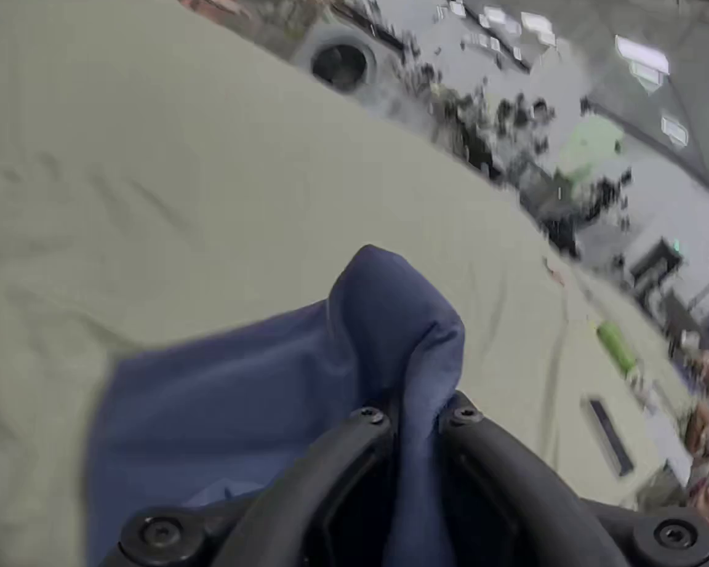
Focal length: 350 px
I'm checking: the point at (199, 289) further than 40cm from the camera? Answer yes or no.
Answer: no
is the point at (423, 174) behind the point at (204, 313) depth-wise
Answer yes or no.
Answer: yes
How much distance separates the camera from the point at (579, 351), in centimeters?
Answer: 58.5cm
